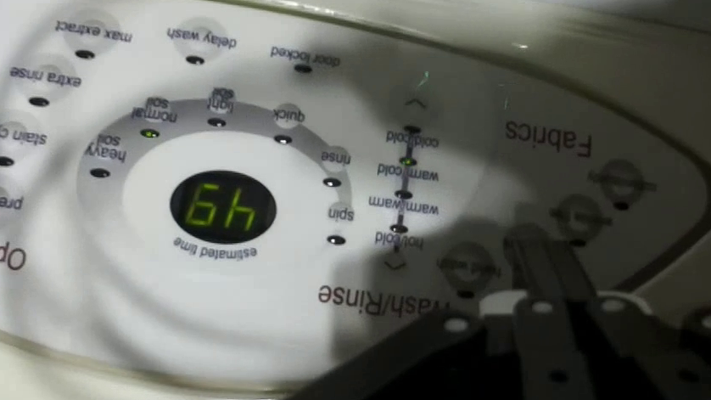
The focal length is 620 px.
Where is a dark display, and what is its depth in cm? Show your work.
Position in the image: (221, 201)
Edges: (170, 207), (275, 207)
Size in the image = 275 - 170 = 105 px
True size: about 3.4 cm
Distance = focal length * true size / size in the image = 620 * 3.4 / 105 = 20.1 cm
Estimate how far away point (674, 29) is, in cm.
25.8
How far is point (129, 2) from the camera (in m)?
0.22
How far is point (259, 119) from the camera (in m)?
0.22
